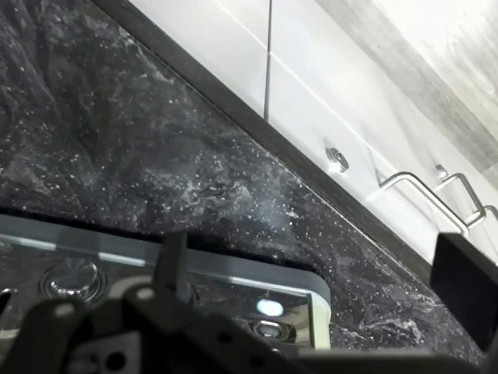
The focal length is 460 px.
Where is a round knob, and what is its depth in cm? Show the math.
Location: (72, 275)
Edge pixels: (46, 275), (100, 281)
Apparent size = sqrt((100 - 46)^2 + (281 - 275)^2) = 54 px
True size ≈ 3.0 cm
Distance from the camera = focal length * true size / apparent size = 460 * 3.0 / 54 = 25.6 cm
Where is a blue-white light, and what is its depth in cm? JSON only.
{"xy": [269, 308], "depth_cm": 29.4}
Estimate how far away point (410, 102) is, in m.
1.039
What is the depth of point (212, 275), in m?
0.296
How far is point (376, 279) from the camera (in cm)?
32.9
